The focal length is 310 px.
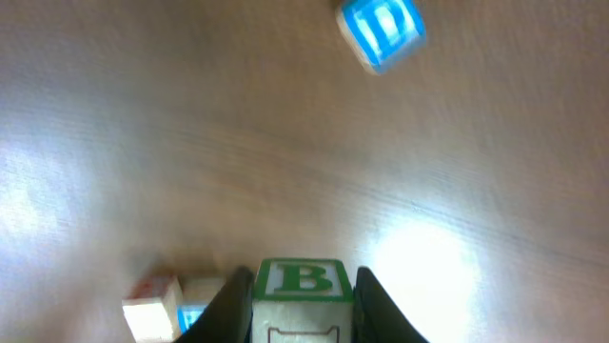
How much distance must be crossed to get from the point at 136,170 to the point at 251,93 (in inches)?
3.73

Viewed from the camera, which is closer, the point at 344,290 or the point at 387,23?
the point at 344,290

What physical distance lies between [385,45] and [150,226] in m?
0.194

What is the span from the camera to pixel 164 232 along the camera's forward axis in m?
0.223

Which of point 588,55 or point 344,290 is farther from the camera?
point 588,55

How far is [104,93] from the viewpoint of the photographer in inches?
7.42

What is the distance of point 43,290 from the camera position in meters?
0.243

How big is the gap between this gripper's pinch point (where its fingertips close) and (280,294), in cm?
1.6

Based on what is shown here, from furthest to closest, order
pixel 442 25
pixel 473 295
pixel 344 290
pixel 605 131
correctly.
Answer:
pixel 473 295, pixel 605 131, pixel 442 25, pixel 344 290

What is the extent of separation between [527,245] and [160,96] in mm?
274

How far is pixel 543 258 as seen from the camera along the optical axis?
22.8cm

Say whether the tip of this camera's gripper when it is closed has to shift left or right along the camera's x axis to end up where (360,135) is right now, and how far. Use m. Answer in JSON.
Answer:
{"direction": "right", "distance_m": 0.037}

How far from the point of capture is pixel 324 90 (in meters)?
0.187

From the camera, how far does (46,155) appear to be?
203 millimetres

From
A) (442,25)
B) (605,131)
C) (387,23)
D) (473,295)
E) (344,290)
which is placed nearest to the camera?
(344,290)

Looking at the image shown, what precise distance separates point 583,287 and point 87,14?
38.9 cm

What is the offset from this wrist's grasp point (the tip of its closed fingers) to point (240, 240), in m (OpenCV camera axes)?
(-0.045, 0.016, 0.130)

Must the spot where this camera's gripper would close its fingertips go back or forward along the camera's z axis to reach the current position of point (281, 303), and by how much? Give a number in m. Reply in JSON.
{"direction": "back", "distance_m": 0.018}

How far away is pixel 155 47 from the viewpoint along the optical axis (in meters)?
0.179

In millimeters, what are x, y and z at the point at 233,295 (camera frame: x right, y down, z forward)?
(-16, 30, 73)

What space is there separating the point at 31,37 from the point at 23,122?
0.178ft

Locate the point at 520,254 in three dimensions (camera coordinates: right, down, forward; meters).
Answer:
(0.162, 0.063, 0.227)

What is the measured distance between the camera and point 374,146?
0.199 m

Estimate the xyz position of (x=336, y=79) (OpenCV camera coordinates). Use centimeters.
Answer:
(2.1, -5.4, 18.4)

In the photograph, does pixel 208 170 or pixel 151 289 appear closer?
pixel 208 170

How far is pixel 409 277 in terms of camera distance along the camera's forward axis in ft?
0.772

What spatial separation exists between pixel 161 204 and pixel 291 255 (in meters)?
0.100
